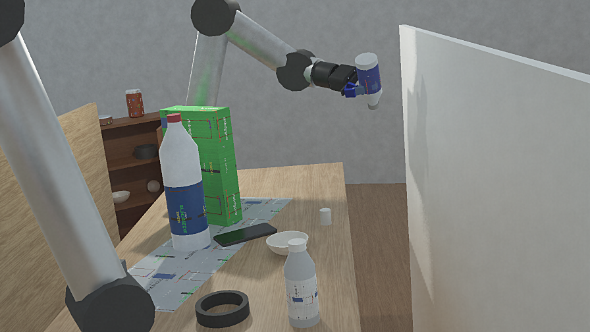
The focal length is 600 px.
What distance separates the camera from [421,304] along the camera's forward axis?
6.232ft

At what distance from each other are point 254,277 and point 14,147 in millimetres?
594

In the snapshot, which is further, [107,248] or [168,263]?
[168,263]

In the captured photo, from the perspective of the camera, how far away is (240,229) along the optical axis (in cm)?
147.1

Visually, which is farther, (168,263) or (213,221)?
(213,221)

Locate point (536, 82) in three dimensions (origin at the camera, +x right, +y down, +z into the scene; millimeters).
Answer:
(269, -93, 672)

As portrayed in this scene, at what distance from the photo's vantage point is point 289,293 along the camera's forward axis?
1.01 m

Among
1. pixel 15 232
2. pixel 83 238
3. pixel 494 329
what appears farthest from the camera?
pixel 15 232

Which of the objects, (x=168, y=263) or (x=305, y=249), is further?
(x=168, y=263)

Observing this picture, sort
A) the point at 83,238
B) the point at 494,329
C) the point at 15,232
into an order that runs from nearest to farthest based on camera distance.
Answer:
the point at 83,238
the point at 494,329
the point at 15,232

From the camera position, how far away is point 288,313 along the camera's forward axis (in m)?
1.02

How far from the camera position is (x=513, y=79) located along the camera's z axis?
0.76 m

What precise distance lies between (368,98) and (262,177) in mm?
511

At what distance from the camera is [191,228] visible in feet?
4.51

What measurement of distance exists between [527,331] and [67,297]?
644mm

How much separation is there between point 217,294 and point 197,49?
2.424 feet

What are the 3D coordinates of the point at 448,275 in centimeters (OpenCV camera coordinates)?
(34.2, 24.4, 134.7)

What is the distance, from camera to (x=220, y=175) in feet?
4.88

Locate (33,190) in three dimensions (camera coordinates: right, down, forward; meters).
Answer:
(-0.335, 0.032, 0.775)

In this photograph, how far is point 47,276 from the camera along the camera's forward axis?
1.61 meters

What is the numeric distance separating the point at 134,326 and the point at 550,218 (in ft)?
1.85

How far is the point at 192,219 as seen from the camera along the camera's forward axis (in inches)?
53.98

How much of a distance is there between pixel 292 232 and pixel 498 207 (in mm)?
582
